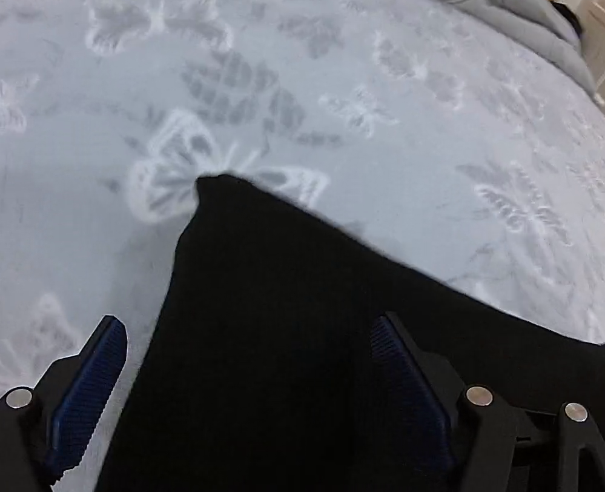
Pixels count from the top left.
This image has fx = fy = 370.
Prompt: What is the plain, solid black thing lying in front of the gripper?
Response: It is a piece of black fabric, possibly a garment.

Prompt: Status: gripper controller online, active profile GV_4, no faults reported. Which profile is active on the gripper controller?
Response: The active profile is GV_4.

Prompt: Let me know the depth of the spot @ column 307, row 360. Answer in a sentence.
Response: The distance between the camera and the spot @ column 307, row 360 comes out to 16.1 centimetres.

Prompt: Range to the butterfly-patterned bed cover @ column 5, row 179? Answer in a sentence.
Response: The distance between the camera and the butterfly-patterned bed cover @ column 5, row 179 comes out to 15.9 centimetres.

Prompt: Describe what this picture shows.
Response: A gripper with dark blue ridged pads is positioned over black fabric lying on a pale grey cloth decorated with butterflies and leaves.

